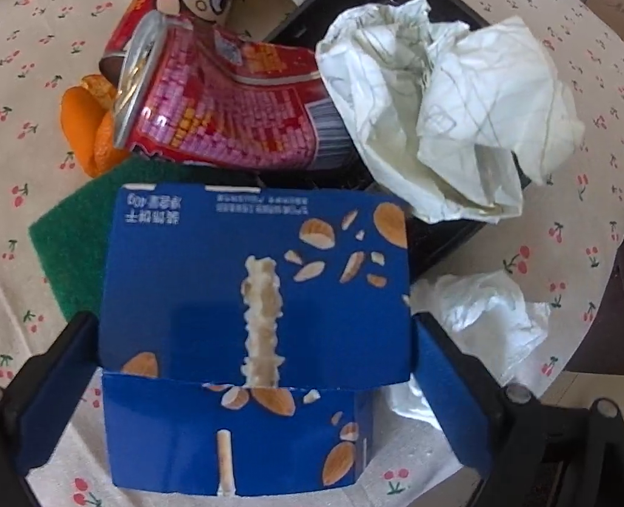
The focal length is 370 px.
Q1. Under 0.046 m from the camera, the point at (x=123, y=384)?
A1. No

Q2. Checking: how far is the point at (x=198, y=135) from my camera right now? Round it.
A2. Approximately 0.10 m

Q3. How far away from the viewer does the point at (x=203, y=227) sit? Round it.
A3. Approximately 0.10 m

Q4. how far away is the point at (x=203, y=227) from the point at (x=86, y=147)
Round it.
A4. Approximately 0.09 m

